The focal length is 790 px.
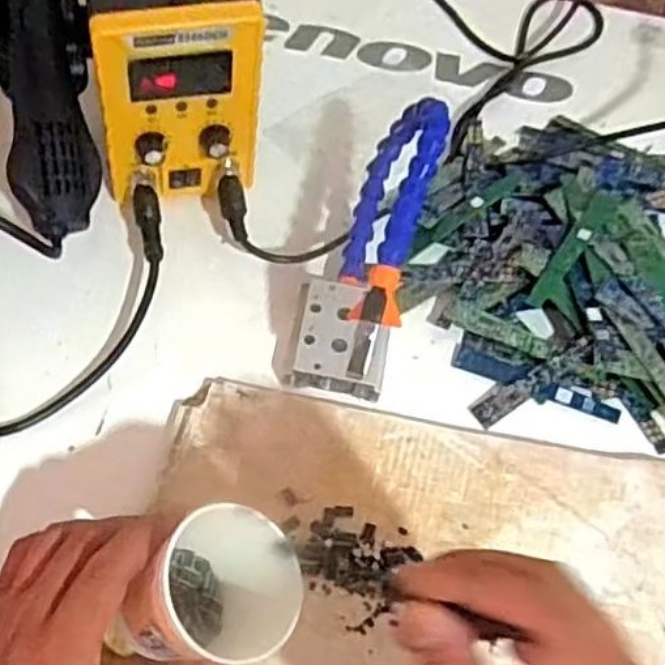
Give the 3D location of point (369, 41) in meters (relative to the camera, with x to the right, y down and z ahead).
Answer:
(0.024, -0.222, 0.662)

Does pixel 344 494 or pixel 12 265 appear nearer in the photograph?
pixel 344 494

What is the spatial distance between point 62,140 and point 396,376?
9.46 inches

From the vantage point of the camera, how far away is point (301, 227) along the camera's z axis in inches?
21.69

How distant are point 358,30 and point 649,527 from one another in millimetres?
429

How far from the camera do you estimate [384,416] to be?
1.549 feet

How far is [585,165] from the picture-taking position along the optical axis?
1.924 ft

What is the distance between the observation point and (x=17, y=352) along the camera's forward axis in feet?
1.53

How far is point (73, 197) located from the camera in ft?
1.50

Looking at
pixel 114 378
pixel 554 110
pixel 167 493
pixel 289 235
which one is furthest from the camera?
pixel 554 110

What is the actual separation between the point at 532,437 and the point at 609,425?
0.05 m

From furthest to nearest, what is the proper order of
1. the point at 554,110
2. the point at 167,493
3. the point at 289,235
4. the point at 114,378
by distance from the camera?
the point at 554,110 > the point at 289,235 > the point at 114,378 > the point at 167,493

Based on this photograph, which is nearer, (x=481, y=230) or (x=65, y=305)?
(x=65, y=305)

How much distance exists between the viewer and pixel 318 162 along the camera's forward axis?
58.5 cm

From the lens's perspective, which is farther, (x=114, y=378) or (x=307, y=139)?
(x=307, y=139)

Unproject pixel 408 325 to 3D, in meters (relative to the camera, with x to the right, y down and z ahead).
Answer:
(0.046, -0.002, 0.518)

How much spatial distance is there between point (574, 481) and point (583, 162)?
232 millimetres

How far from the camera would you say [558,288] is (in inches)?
20.58

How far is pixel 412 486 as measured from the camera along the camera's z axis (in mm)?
450

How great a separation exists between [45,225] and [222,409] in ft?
0.48

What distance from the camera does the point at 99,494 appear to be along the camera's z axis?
43.2 centimetres

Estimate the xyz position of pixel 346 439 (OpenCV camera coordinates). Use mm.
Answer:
(8, 62, 458)

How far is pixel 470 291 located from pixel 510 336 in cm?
3.8
